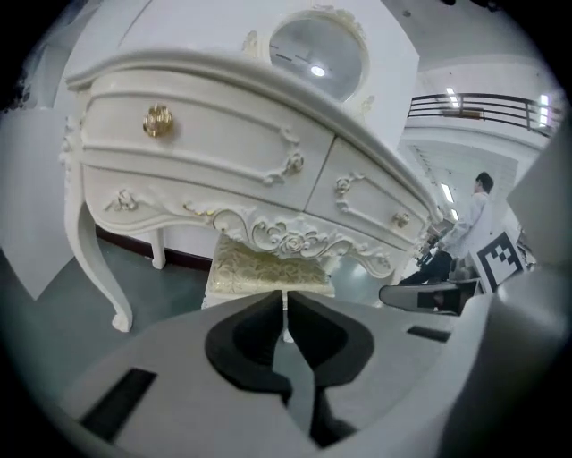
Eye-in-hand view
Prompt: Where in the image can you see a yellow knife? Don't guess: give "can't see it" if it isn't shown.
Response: can't see it

Prompt: What is the distance between the camera and the spot at column 264, row 173? Use centimeters.
Response: 17 centimeters, roughly.

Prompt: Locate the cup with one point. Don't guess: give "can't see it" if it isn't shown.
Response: can't see it

Prompt: Do you have the cream floral stool in sight? Return a boolean.
Response: true

Prompt: From the camera's point of view, is the spot at column 255, row 124 or the spot at column 384, row 249 farther away?
Response: My answer is the spot at column 384, row 249.

